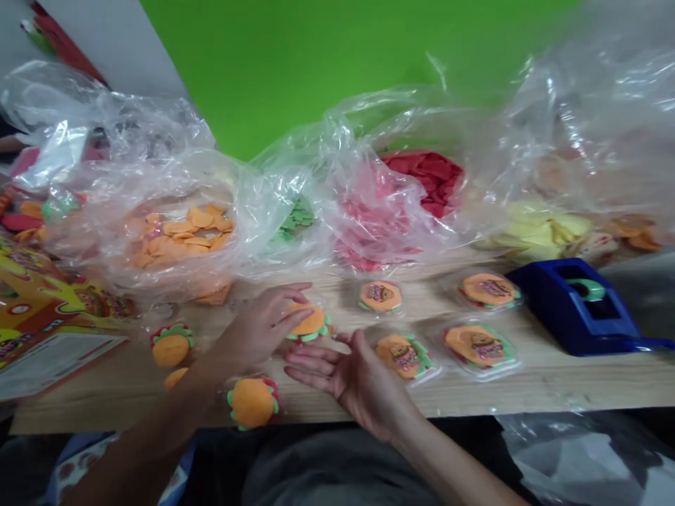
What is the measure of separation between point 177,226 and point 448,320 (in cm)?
60.3

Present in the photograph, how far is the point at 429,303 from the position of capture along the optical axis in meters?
0.394

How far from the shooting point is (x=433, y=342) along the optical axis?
0.342 meters

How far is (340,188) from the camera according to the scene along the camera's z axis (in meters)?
0.355

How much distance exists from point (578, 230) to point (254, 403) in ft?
1.868

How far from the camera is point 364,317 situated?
37.6 cm

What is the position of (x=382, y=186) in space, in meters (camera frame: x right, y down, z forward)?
(0.056, -0.120, 0.321)

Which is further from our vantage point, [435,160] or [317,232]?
[435,160]

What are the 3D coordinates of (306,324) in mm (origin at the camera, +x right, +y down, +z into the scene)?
(-39, 117, 269)

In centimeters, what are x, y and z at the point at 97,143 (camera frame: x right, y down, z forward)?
(-71.5, -44.1, 51.1)

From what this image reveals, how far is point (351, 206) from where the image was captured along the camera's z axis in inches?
14.73

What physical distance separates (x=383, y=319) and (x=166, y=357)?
34.0 cm

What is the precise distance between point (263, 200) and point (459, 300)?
0.367 m

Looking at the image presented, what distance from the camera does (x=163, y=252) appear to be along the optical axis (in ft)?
1.389

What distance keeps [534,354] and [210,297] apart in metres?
0.488

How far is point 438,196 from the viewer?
47.2cm

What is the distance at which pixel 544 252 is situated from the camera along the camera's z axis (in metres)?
0.431

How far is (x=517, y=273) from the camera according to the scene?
1.371ft

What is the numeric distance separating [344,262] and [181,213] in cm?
47.1
